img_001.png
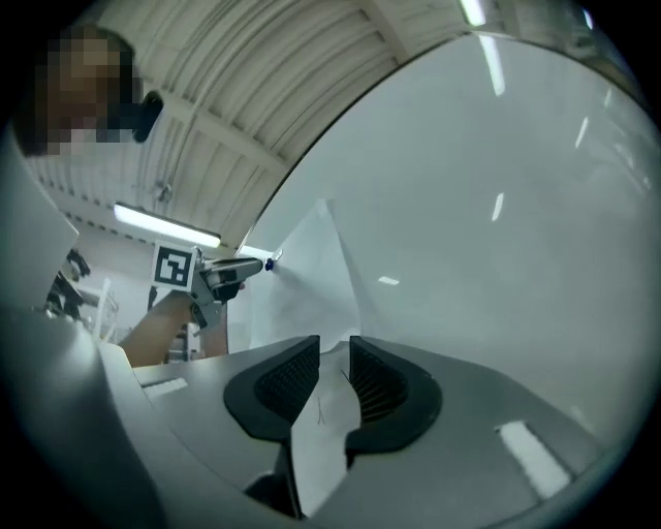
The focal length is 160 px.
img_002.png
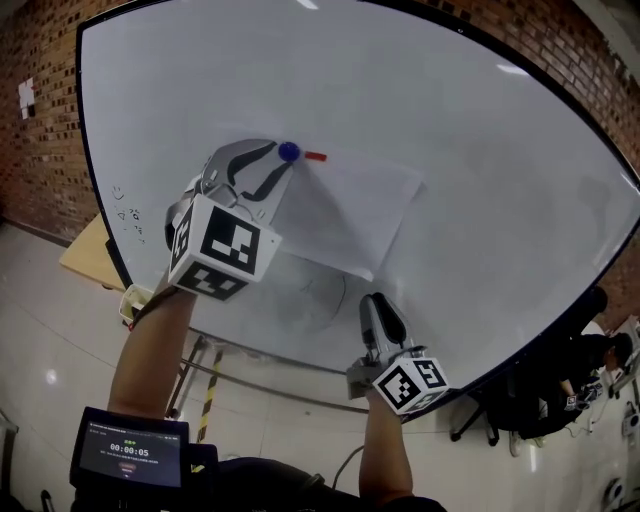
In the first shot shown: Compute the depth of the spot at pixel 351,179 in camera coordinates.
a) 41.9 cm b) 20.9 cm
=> b
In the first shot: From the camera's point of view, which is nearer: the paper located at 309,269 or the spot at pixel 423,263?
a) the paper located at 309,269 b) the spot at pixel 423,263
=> b
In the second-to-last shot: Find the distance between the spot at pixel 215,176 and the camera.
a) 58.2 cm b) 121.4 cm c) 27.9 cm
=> b
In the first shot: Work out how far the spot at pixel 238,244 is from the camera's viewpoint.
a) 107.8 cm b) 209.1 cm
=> b
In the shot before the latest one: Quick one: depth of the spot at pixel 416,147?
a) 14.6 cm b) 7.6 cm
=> a
